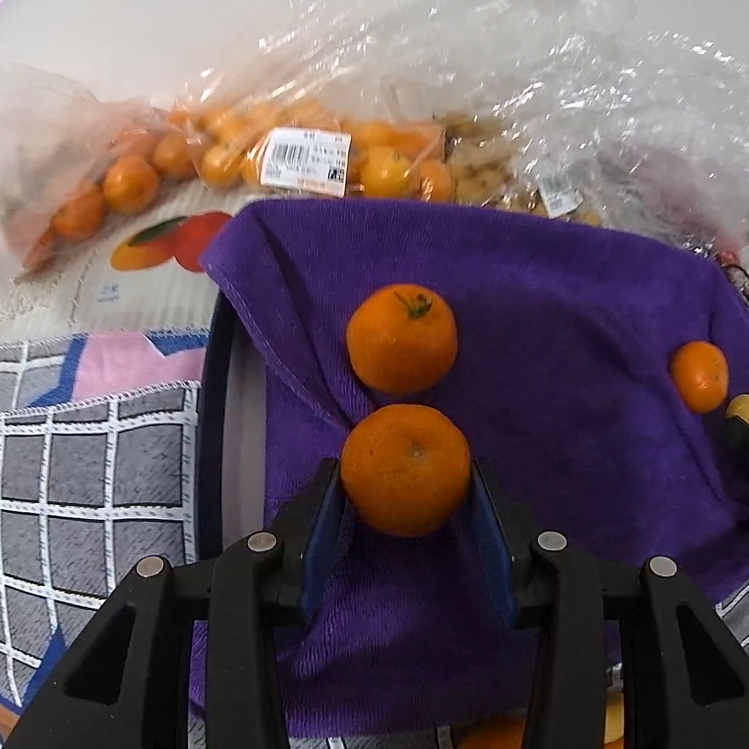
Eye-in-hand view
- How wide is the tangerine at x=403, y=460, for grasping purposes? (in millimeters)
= 36
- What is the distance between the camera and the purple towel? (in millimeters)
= 193
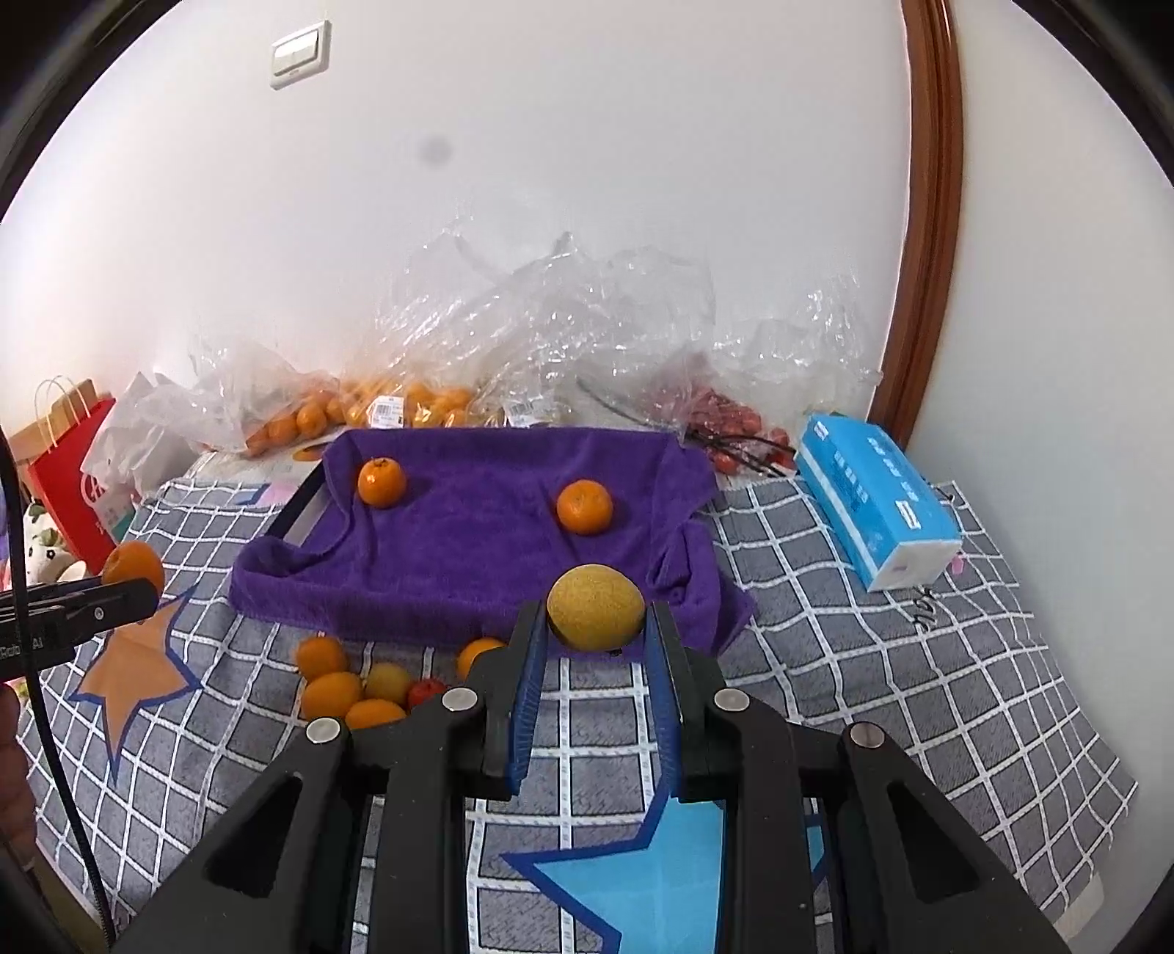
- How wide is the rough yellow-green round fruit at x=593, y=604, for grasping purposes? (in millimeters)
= 26
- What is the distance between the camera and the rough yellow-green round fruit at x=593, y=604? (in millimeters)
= 114
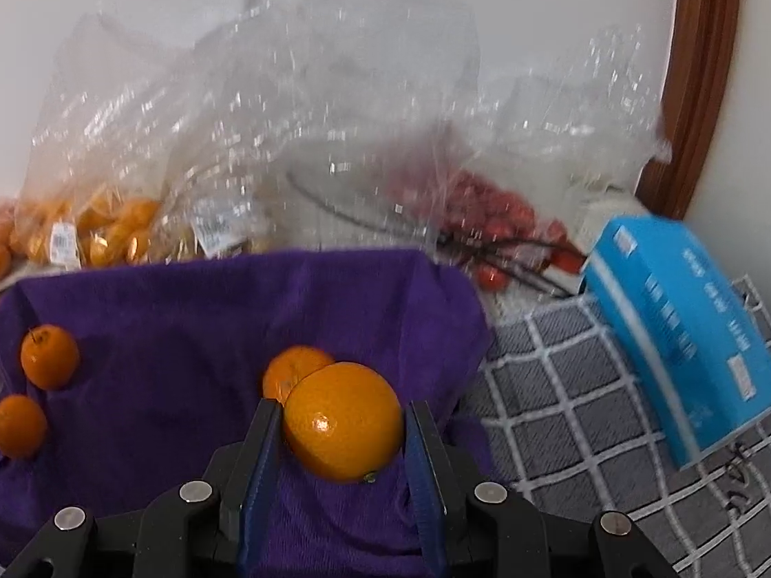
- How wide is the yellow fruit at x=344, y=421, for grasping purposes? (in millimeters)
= 31
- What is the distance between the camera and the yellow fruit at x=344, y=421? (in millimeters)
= 105
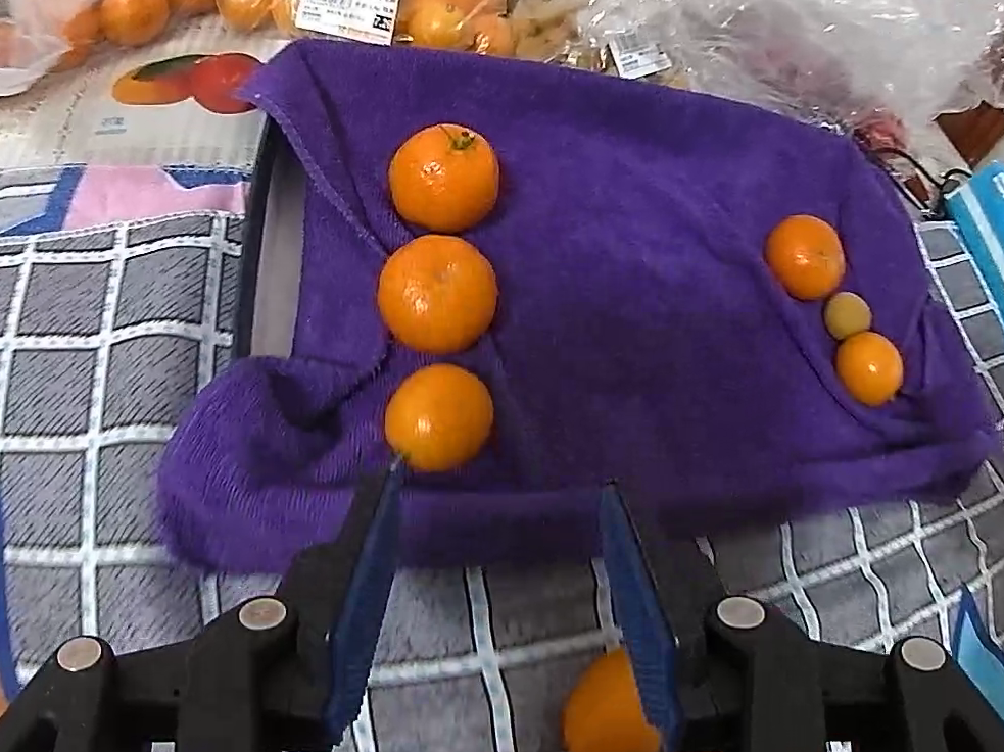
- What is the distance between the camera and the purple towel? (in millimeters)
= 247
